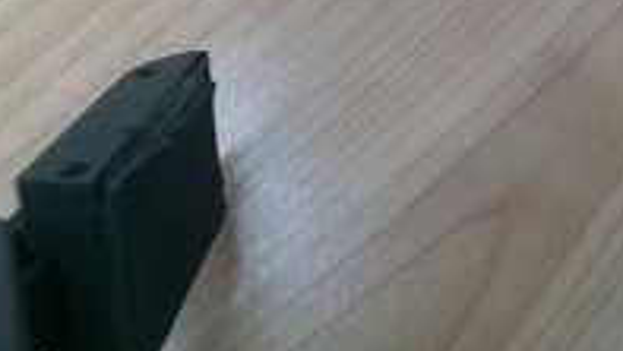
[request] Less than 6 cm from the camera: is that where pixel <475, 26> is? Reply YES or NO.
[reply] NO
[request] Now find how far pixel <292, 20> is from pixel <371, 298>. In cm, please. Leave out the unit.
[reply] 5.2
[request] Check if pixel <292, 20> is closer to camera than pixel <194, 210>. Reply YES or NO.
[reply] NO
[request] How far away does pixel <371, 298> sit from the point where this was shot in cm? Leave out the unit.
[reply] 11.1
